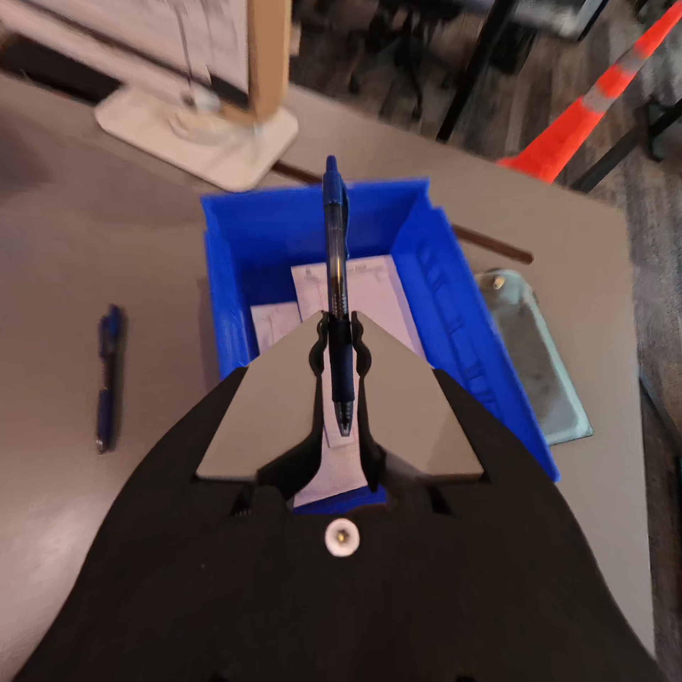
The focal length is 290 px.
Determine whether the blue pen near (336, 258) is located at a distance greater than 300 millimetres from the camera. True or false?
False
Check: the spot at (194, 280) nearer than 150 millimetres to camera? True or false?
False
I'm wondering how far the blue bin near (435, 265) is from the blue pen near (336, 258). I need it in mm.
170
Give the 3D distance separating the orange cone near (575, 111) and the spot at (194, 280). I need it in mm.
1706
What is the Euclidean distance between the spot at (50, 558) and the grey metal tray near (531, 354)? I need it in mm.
493
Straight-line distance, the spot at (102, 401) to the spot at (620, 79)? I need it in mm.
1808
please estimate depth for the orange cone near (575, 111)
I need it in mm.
1202
